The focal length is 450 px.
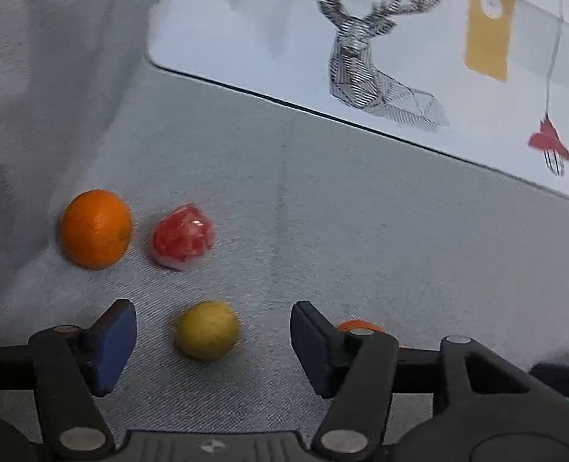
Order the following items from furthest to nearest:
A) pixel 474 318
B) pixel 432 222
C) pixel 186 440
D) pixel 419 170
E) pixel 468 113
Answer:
pixel 468 113
pixel 419 170
pixel 432 222
pixel 474 318
pixel 186 440

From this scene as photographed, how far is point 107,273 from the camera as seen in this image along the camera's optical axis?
0.207m

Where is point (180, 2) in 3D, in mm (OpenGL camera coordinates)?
(-89, 207, -358)

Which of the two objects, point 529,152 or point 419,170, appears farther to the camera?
point 529,152

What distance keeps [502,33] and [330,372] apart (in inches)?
18.67

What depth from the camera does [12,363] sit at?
7.9 centimetres

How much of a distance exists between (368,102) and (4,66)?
319 millimetres

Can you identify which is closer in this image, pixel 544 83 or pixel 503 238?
pixel 503 238

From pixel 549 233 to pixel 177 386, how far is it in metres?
0.341

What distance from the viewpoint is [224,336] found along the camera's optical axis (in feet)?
0.608

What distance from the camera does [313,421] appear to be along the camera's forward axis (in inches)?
7.49

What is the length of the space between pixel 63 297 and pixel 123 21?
0.167m

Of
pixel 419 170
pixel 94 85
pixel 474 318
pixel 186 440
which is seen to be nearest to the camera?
pixel 186 440

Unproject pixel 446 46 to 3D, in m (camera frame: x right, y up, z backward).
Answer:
(0.176, 0.188, -0.418)

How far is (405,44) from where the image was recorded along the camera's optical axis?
0.412 meters

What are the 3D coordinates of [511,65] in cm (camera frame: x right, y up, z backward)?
(26.4, 17.8, -43.2)

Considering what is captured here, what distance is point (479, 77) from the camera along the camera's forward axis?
426 millimetres

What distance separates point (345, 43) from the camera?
1.314 ft

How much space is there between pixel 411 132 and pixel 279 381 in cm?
26.3

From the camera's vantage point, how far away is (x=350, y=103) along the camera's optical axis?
0.375m

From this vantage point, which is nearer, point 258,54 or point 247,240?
point 247,240

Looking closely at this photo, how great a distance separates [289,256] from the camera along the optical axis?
0.814ft

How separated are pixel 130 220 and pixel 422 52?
350 mm
